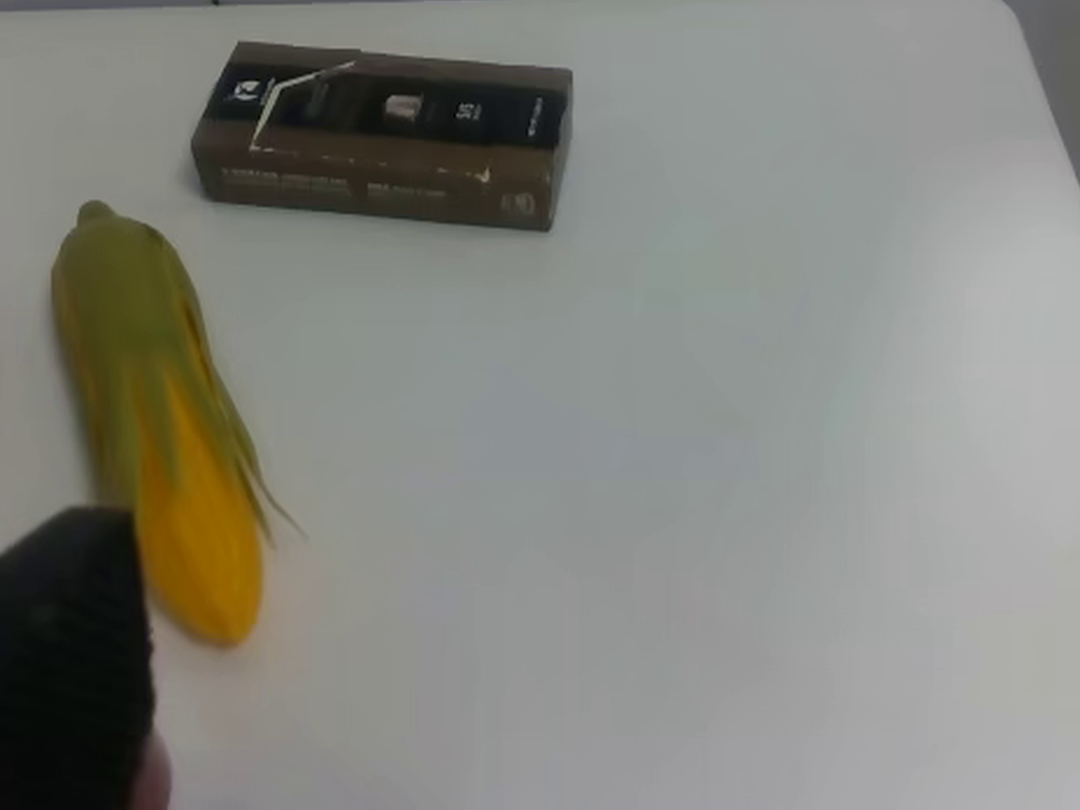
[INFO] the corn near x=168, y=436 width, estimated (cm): 5
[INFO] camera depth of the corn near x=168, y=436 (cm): 47
